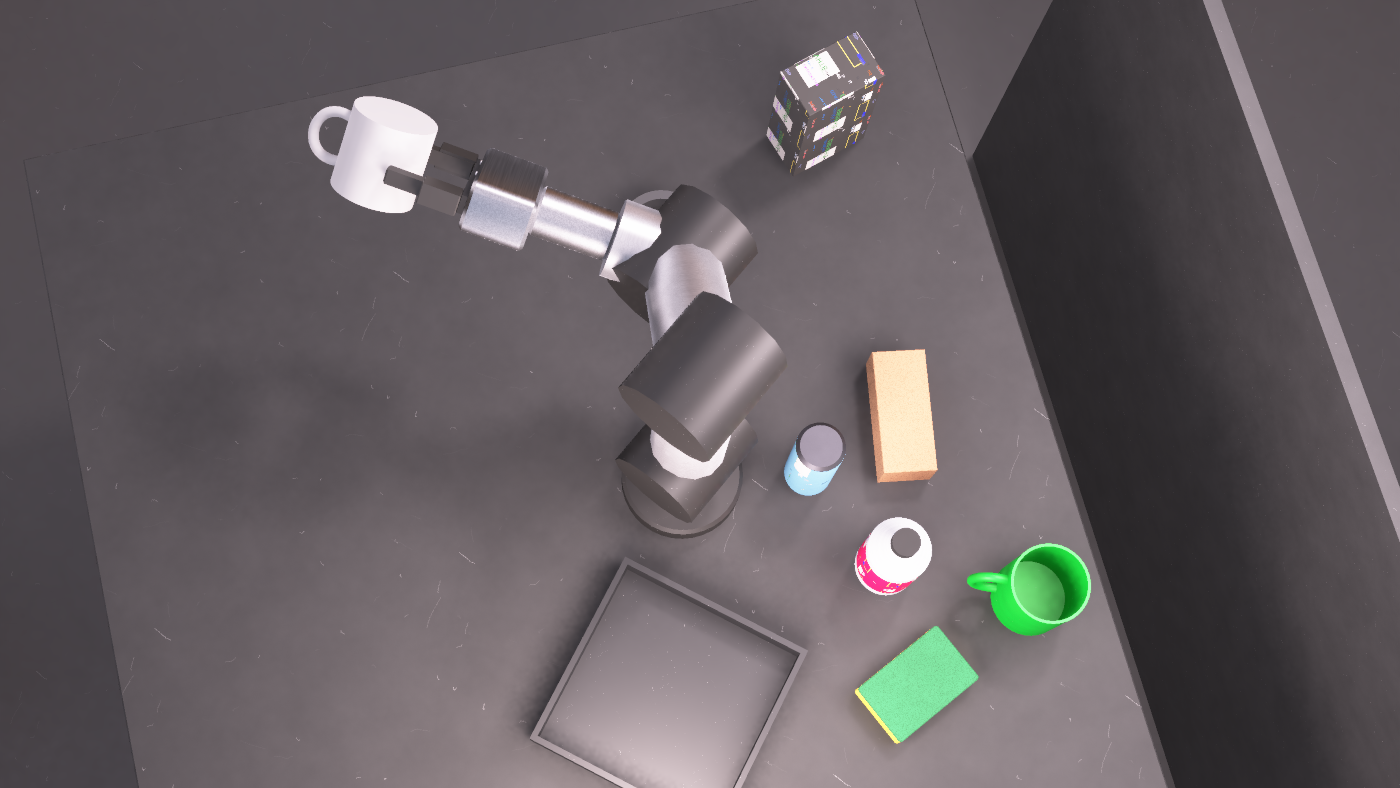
pixel (1017, 631) ↔ the sponge at pixel (916, 684) distance - 0.13 metres
the mug at pixel (376, 150) distance to camera - 1.62 metres
the sponge at pixel (916, 684) camera range - 1.89 metres
range to the can at pixel (814, 458) - 1.84 metres
